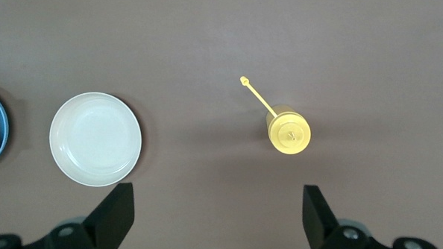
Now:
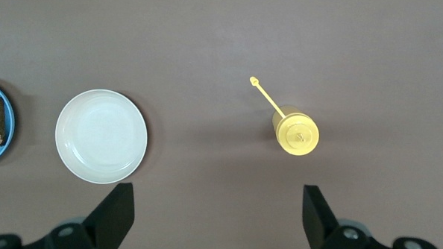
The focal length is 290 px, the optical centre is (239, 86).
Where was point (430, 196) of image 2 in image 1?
[425, 192]
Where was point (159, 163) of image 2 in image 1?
[154, 165]
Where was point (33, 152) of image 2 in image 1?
[28, 156]
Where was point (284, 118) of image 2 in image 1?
[276, 117]
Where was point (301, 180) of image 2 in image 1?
[296, 179]
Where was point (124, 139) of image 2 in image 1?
[119, 142]
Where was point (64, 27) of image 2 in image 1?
[56, 30]
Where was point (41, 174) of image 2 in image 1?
[36, 178]
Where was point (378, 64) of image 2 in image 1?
[370, 61]
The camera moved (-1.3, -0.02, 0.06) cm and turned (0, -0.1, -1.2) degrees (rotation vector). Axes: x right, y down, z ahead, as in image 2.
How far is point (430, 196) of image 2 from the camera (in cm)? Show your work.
In image 1: (425, 192)
Lens distortion: small
With the camera's turn undone = (425, 192) rotated by (0, 0.1, 1.2) degrees = (423, 196)
Disparity in x = 423 - 430 = -7 px, too small to triangulate
Depth by eye ≈ 58.5 cm
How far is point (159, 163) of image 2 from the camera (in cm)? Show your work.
In image 1: (154, 165)
Lens distortion: small
With the camera's turn undone = (154, 165) rotated by (0, 0.1, 1.2) degrees = (153, 163)
Disparity in x = 153 - 159 = -6 px, too small to triangulate
Depth by eye ≈ 61.5 cm
